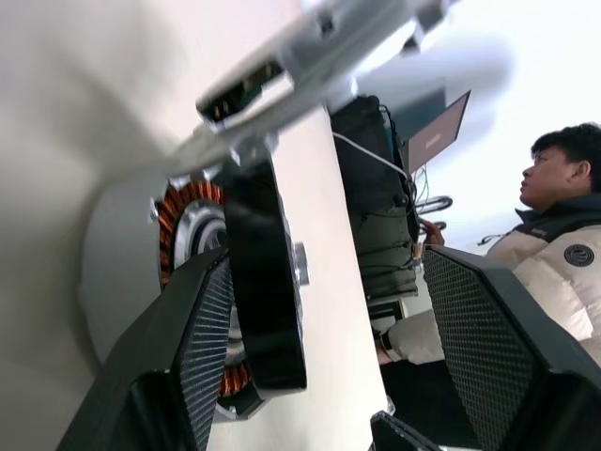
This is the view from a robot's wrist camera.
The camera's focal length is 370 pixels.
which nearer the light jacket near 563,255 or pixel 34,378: pixel 34,378
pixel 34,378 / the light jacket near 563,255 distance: 38.3 inches
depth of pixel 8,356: 3.0 inches
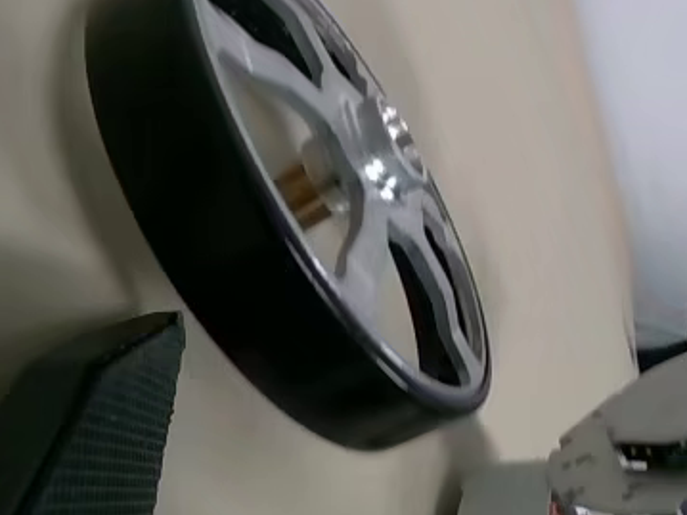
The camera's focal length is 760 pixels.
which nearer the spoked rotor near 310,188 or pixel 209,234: pixel 209,234
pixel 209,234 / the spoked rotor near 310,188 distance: 1.4 inches
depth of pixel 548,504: 7.3 inches
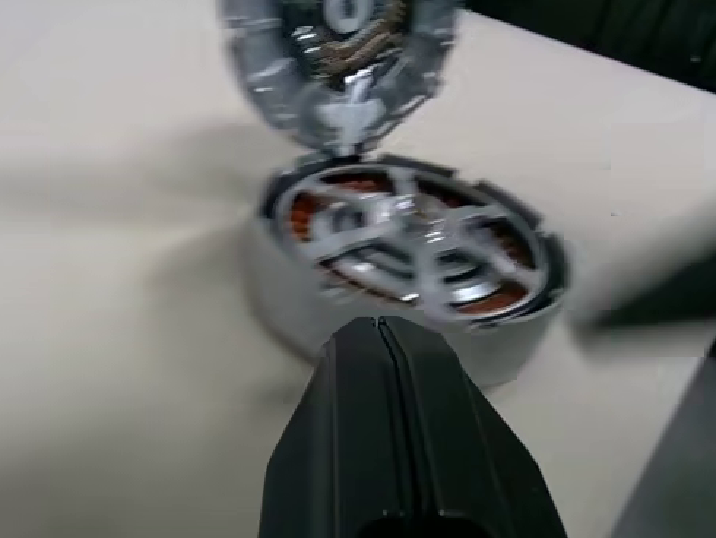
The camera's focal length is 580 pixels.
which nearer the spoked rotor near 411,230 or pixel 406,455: pixel 406,455
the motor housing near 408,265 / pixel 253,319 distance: 1.8 inches
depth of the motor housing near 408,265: 6.2 inches
